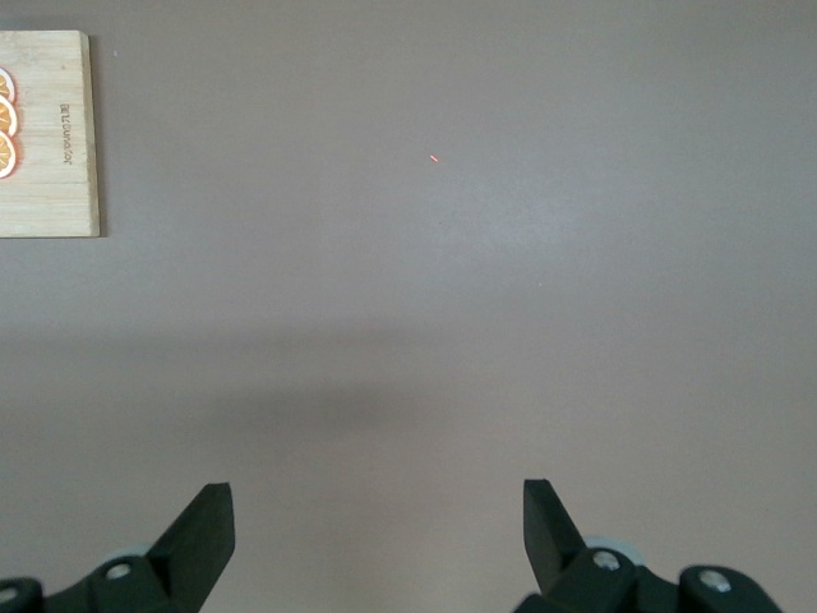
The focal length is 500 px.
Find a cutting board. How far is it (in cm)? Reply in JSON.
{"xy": [47, 134], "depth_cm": 57.7}
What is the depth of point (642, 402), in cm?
59.6
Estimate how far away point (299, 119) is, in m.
0.581
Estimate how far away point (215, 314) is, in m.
0.608
